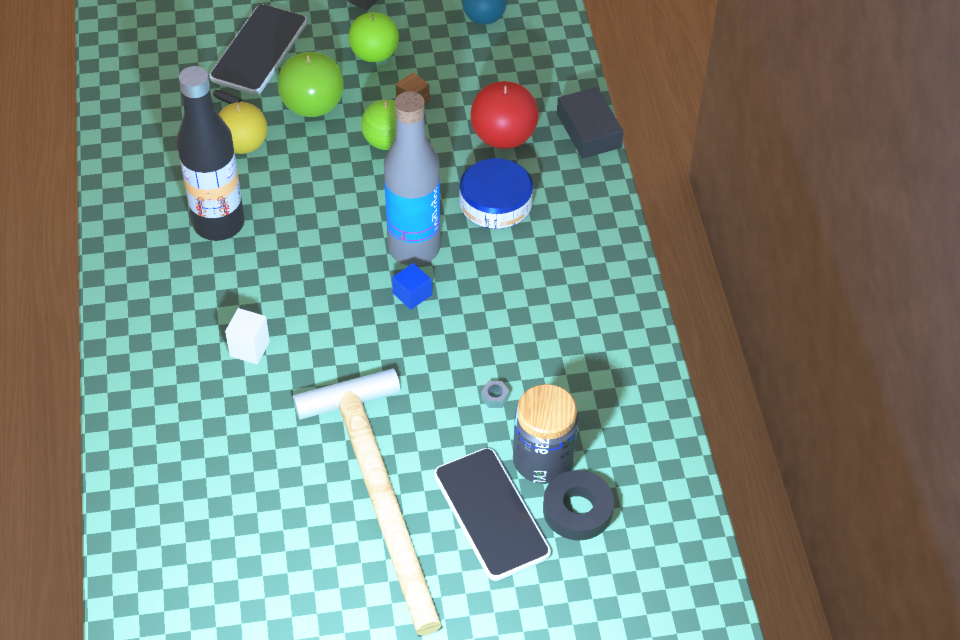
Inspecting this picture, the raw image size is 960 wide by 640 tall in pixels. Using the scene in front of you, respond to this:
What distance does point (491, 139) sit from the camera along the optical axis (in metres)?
1.94

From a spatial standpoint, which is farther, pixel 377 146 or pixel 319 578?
pixel 377 146

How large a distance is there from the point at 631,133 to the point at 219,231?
1476 mm

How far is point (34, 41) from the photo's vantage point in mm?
3338

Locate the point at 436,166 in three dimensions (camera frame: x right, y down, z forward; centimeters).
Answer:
(-4.7, -16.4, 177.0)

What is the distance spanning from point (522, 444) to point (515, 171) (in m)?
0.39

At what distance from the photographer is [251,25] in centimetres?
209.3

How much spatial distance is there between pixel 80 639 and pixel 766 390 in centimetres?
117.7

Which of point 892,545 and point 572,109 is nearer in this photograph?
point 572,109

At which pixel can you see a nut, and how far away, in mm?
(495, 400), 1744 mm

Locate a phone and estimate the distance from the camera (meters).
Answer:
(492, 514), 1.667 meters

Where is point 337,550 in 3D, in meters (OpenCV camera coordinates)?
(-0.142, 0.230, 1.649)

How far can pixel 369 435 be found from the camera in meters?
1.70

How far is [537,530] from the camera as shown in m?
1.66

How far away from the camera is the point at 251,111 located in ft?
6.36

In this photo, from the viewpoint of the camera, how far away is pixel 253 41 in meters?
2.08

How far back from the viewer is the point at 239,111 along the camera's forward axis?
6.346ft

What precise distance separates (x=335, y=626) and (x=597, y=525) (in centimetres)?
27.7

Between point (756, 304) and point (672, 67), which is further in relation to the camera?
point (672, 67)
